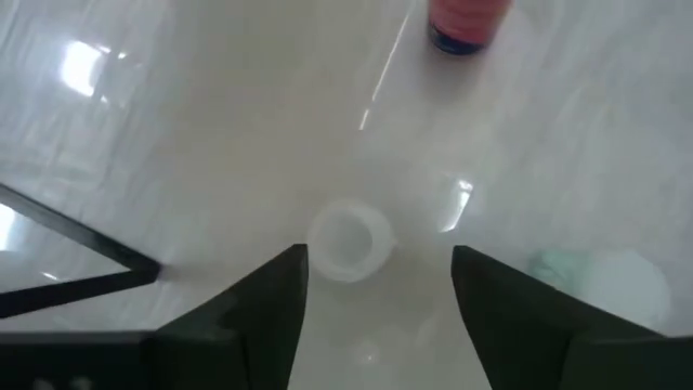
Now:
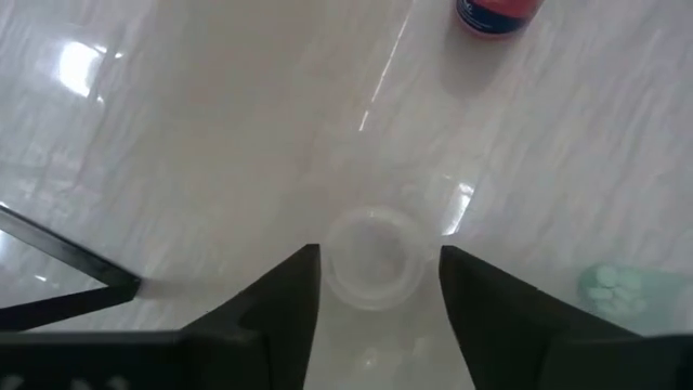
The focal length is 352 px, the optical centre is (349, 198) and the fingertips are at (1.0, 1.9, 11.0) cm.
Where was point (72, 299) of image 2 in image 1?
[100, 280]
